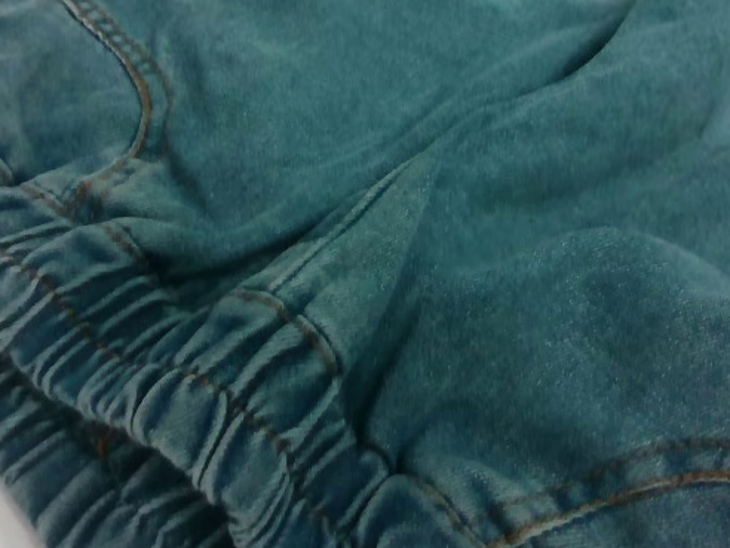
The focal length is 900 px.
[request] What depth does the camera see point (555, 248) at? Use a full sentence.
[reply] The distance from the camera to point (555, 248) is 0.279 m.
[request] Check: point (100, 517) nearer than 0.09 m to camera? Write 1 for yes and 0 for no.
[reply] 0
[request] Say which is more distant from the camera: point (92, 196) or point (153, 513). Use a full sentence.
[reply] Of point (92, 196) and point (153, 513), the more remote from the camera is point (92, 196).
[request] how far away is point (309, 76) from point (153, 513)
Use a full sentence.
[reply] A string stretched from point (153, 513) to point (309, 76) would measure 0.163 m.
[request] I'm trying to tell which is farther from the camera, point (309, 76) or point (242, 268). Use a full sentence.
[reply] Looking at point (309, 76) and point (242, 268), the one further back is point (309, 76).
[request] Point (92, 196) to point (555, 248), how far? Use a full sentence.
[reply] The distance from point (92, 196) to point (555, 248) is 0.137 m.
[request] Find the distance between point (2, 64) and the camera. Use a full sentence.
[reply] Looking through the camera, point (2, 64) is about 0.268 m away.
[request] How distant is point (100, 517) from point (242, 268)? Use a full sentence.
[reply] Point (100, 517) lies at a distance from point (242, 268) of about 0.077 m.
